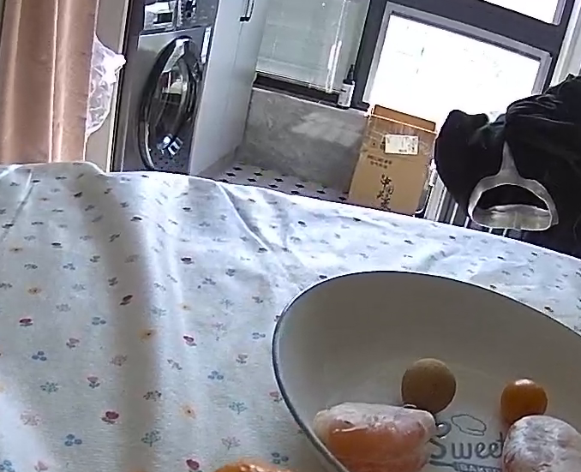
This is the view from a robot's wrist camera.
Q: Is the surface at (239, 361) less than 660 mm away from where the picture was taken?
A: Yes
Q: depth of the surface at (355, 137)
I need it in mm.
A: 2856 mm
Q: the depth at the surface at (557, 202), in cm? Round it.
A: 117 cm
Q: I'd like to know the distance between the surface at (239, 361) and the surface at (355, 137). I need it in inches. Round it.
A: 103 in
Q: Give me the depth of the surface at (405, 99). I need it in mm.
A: 2839 mm
